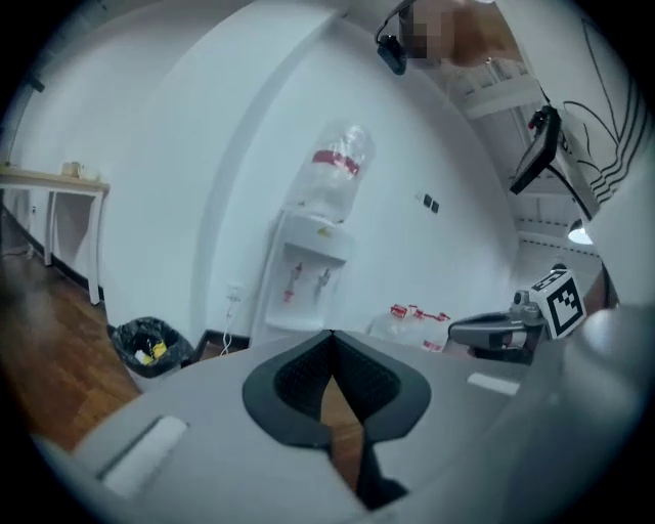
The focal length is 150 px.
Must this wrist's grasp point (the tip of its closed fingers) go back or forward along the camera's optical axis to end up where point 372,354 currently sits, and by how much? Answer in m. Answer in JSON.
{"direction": "back", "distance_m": 0.034}

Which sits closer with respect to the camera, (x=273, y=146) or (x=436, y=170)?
(x=273, y=146)

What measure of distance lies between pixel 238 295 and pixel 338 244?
2.054 feet

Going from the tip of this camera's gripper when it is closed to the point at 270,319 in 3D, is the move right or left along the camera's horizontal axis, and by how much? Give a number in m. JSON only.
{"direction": "left", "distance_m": 0.227}

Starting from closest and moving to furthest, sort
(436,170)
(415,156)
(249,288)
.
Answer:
(249,288), (415,156), (436,170)

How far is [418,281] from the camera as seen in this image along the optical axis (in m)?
1.242

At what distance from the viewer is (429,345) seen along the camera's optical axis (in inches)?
45.18

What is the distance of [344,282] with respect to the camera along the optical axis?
0.983 m

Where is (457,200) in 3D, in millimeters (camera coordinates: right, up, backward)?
(1349, 632, -1287)

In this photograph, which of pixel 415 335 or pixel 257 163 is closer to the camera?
pixel 257 163

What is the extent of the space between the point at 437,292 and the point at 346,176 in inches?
59.32

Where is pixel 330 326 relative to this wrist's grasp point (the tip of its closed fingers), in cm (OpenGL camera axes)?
(-0.5, -40.8, -90.1)

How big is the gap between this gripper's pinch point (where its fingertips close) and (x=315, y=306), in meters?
0.531

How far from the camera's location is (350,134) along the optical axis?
1.784 feet

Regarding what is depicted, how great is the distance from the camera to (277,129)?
658 millimetres

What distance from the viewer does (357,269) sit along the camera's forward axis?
99.9 centimetres

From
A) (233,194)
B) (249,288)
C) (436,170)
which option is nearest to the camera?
(233,194)

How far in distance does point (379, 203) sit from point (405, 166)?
0.409 metres

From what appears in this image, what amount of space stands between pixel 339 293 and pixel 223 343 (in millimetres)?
803

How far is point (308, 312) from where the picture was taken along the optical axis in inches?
24.12

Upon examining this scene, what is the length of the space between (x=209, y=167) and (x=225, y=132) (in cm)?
14.9

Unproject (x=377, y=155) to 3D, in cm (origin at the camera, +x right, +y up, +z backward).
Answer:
(31.6, 70.1, -88.9)

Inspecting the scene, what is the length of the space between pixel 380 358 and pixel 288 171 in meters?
0.878

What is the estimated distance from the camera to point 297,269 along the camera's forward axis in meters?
0.554

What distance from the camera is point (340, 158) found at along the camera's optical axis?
53.6 cm

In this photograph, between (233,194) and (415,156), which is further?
(415,156)

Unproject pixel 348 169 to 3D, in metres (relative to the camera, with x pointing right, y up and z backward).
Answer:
(0.074, 0.357, -0.553)
